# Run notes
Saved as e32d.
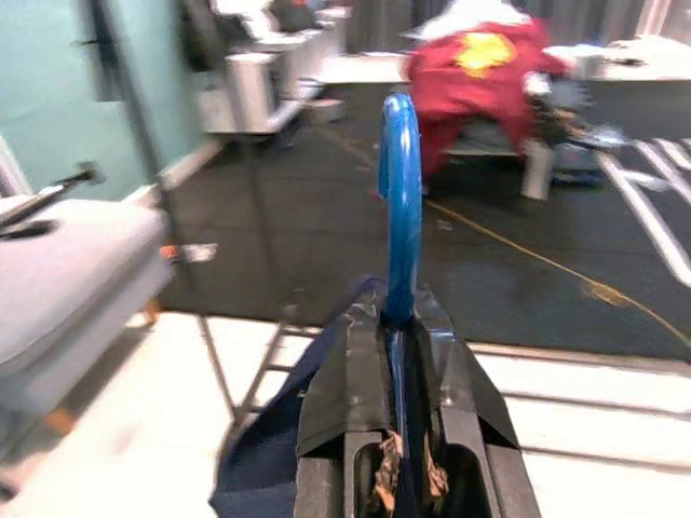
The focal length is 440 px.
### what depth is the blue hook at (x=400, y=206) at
Around 0.077 m.

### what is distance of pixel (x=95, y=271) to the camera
Around 0.901 m.

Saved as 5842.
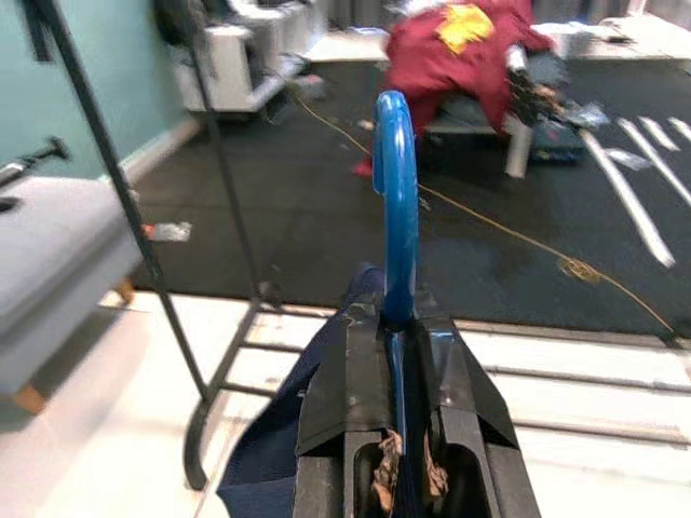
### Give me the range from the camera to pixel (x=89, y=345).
Around 1.111 m.

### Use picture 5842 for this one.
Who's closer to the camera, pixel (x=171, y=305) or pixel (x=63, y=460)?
Pixel (x=171, y=305).

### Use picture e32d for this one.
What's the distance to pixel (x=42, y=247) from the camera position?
Around 0.945 m.

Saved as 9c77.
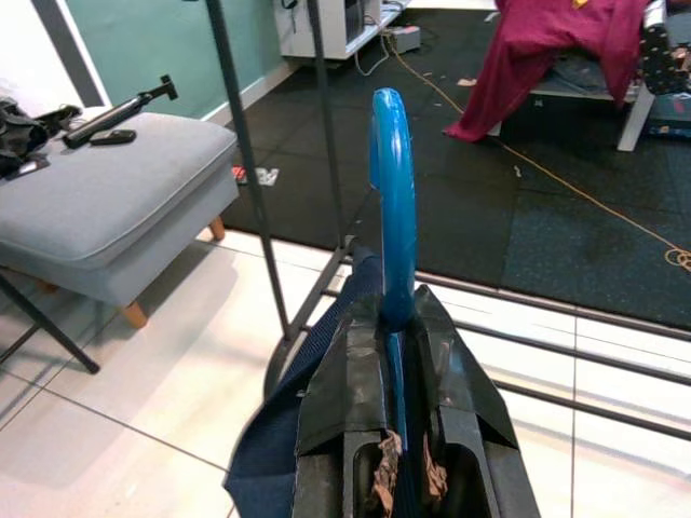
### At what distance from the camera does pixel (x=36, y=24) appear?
Around 1.109 m.

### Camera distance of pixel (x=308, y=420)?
Around 0.068 m.

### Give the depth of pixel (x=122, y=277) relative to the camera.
Around 0.910 m.

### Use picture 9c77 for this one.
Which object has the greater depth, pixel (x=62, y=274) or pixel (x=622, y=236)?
Pixel (x=622, y=236).

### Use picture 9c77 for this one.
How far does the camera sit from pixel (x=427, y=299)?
Around 0.090 m.

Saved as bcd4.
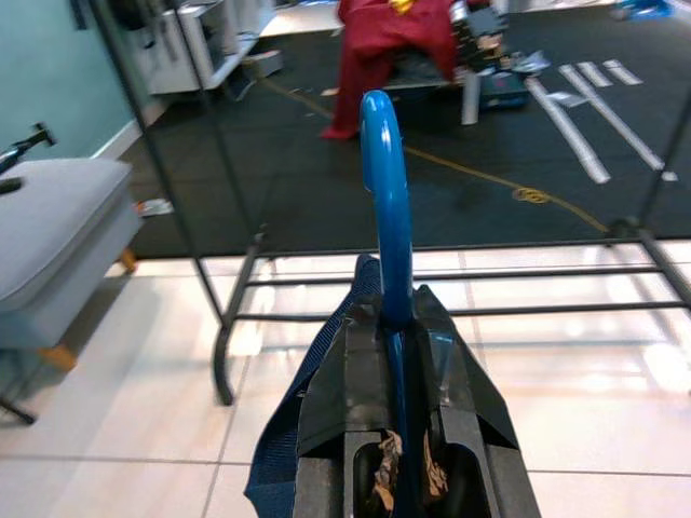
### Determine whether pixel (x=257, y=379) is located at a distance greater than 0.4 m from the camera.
Yes.

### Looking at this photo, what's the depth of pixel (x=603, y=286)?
Around 1.083 m.

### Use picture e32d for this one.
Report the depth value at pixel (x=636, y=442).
Around 0.864 m.

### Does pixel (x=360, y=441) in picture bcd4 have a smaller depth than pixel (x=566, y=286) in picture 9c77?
Yes.

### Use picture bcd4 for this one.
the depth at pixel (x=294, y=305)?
Around 1.153 m.

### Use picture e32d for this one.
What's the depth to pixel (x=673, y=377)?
Around 0.981 m.

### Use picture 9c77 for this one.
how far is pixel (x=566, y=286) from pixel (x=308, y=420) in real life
Around 1.150 m.

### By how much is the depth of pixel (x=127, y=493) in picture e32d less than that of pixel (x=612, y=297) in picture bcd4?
0.196 m.

